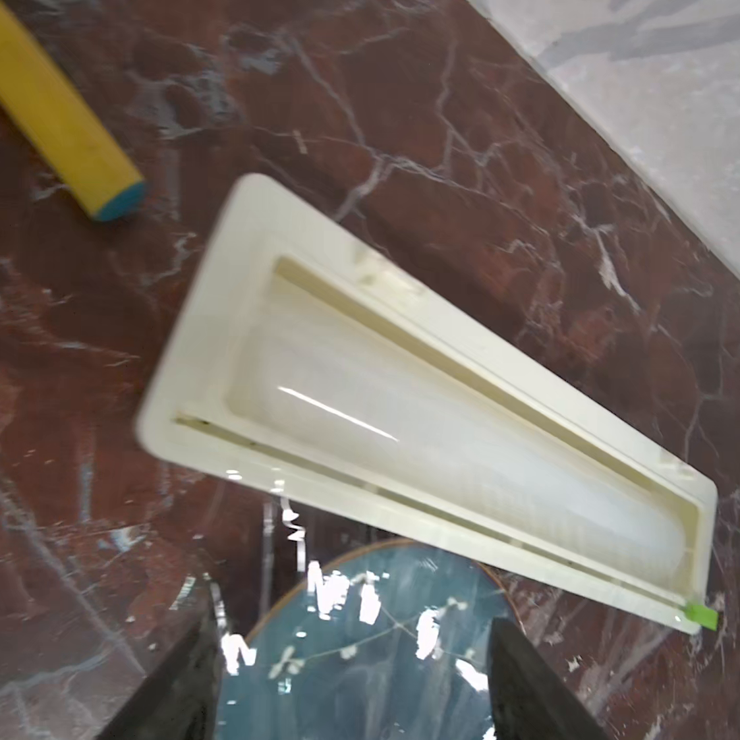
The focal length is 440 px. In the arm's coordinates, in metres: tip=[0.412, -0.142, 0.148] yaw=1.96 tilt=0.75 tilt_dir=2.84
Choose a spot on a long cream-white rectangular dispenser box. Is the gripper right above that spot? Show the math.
Long cream-white rectangular dispenser box: at (406, 409)
Where the gripper would land: (209, 529)
Offset right in the image ~ 0.061 m
Offset up in the image ~ 0.052 m
Image right, in the arm's axes = (cos(yaw), sin(yaw)) = (cos(1.96), sin(1.96)) = (-0.379, 0.925)
Image up, in the arm's axes = (-sin(yaw), cos(yaw)) = (-0.925, -0.379)
Move = offset right * image right + offset up * image up = 0.061 * (-0.379, 0.925) + 0.052 * (-0.925, -0.379) = (-0.071, 0.037) m
New position = tip + move = (0.412, -0.142) + (-0.071, 0.037) = (0.341, -0.105) m
Length of the move = sqrt((-0.071)**2 + 0.037**2) = 0.080 m
Lined up (within 0.02 m)? 0.080 >= 0.02, so no
